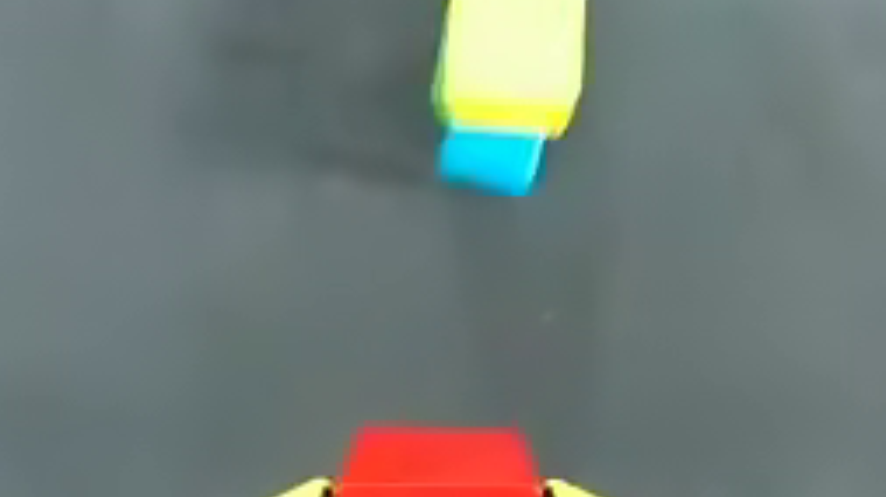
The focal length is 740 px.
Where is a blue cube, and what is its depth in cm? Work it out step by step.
Location: (474, 159)
Edge pixels: (441, 146), (537, 168)
Size in pixels = √((537 − 441)² + (168 − 146)²) = 98 px
Physical size ≈ 3.1 cm
Distance from the camera = focal length × physical size / size in pixels = 740 × 3.1 / 98 = 23.4 cm
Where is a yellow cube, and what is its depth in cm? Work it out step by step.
Location: (513, 64)
Edge pixels: (443, 54), (583, 54)
Size in pixels = 583 − 443 = 140 px
Physical size ≈ 3.3 cm
Distance from the camera = focal length × physical size / size in pixels = 740 × 3.3 / 140 = 17.4 cm
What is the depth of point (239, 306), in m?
0.257
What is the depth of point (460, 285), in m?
0.253
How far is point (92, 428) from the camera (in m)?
0.256
